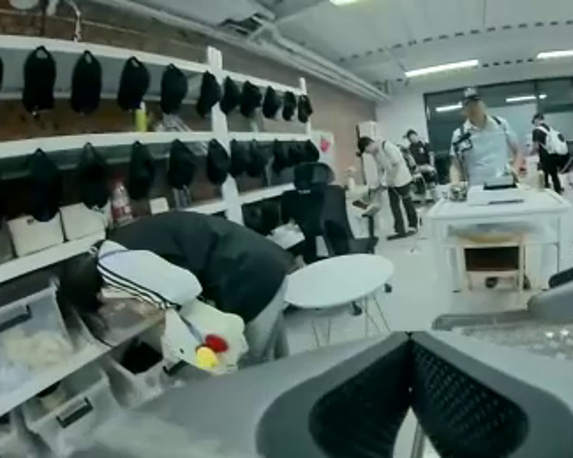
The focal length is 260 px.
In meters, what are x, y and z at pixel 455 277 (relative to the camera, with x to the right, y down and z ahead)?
(1.249, 0.411, 1.736)

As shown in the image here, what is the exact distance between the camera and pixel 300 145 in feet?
7.32

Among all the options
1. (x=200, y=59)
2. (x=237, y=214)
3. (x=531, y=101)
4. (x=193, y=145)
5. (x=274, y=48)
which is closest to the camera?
(x=193, y=145)

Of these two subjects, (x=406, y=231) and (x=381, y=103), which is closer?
(x=406, y=231)

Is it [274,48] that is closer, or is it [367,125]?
[274,48]

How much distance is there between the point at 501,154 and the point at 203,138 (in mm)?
1899

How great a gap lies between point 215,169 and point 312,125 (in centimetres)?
221.4

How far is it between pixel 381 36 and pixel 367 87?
3.463ft

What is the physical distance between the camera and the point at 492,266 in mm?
1178

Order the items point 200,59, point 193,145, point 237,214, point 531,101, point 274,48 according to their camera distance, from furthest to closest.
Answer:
point 531,101
point 274,48
point 200,59
point 237,214
point 193,145

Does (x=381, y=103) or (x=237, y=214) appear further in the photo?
(x=381, y=103)

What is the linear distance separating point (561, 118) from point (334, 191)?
4.66 meters

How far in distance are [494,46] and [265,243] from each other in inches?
159.60

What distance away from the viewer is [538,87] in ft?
9.09

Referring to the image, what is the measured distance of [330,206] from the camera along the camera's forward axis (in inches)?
71.14

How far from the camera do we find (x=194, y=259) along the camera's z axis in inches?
31.69

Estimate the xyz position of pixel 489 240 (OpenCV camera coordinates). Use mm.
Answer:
(1002, 83, 1077)

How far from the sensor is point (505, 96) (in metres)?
3.21

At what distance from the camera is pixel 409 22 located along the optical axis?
2408 mm

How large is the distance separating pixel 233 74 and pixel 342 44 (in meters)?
2.34

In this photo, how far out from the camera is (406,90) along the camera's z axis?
4.16 metres

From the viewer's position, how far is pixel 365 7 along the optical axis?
2226 mm

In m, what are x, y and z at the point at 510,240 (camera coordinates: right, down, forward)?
(1.117, 0.089, 1.030)
